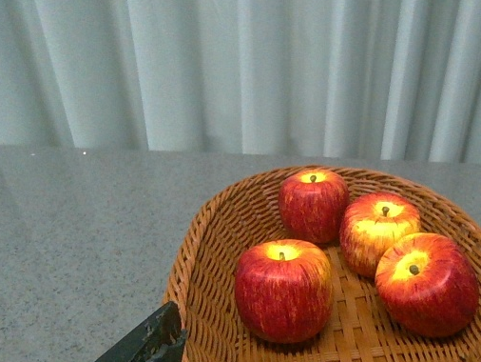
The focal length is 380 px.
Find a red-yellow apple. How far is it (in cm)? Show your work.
Location: (379, 217)
Edges: (345, 257), (403, 197)
Size in pixels = sqrt((403 - 345)**2 + (257 - 197)**2) = 83 px
Actual size ~ 7.3 cm
Distance from the camera = focal length * actual size / size in pixels = 380 * 7.3 / 83 = 33.4 cm
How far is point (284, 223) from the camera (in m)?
0.37
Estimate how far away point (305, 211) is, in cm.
34.4
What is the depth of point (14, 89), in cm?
63.0
